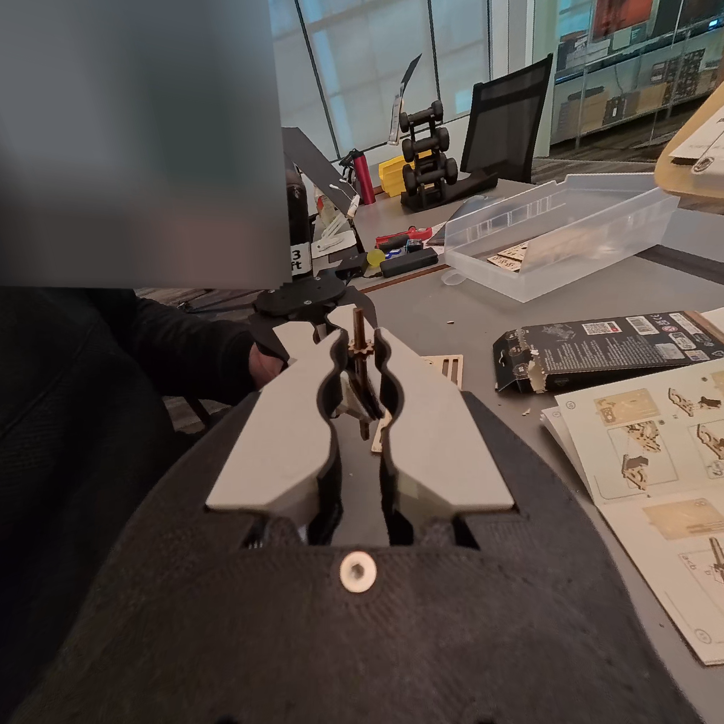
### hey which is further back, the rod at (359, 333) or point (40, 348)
Point (40, 348)

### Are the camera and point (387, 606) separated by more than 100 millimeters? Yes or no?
No

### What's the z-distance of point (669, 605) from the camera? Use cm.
18.3 centimeters

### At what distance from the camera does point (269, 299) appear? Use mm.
241 millimeters

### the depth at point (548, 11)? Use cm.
355.5 centimeters

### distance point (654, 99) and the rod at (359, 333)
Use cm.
615.1 centimeters

